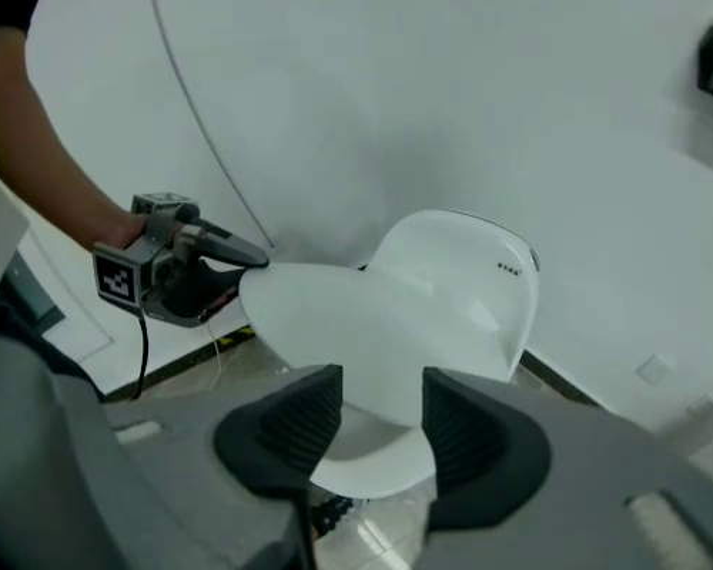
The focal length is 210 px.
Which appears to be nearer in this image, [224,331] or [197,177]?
[197,177]

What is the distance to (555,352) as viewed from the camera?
0.57m

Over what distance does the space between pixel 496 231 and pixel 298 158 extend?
75.9 centimetres

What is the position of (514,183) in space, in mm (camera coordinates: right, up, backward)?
(444, 283, -472)

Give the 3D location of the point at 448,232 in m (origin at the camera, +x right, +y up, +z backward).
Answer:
(0.201, 0.113, -0.435)

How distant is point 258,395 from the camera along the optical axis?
79 mm

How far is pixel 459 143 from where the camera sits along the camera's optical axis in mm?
554

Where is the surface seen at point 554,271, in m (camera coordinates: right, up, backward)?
(0.573, 0.025, -0.479)

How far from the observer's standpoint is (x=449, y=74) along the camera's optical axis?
0.44 metres

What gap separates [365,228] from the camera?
1100 millimetres

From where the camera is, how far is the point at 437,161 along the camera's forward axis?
2.193 ft

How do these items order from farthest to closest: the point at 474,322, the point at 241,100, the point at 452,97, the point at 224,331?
the point at 224,331
the point at 241,100
the point at 452,97
the point at 474,322

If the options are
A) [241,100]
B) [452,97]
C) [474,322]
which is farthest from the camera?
[241,100]

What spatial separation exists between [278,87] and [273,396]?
926 millimetres

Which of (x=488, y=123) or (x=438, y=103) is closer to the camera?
(x=488, y=123)

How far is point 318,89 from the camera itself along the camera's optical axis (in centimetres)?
63.5

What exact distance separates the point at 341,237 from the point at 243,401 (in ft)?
3.36

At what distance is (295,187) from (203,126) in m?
0.41

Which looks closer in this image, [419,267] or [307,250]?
[419,267]

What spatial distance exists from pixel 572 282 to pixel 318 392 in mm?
713

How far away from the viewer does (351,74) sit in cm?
64.8

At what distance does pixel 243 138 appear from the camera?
623 mm

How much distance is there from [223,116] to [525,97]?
916 mm
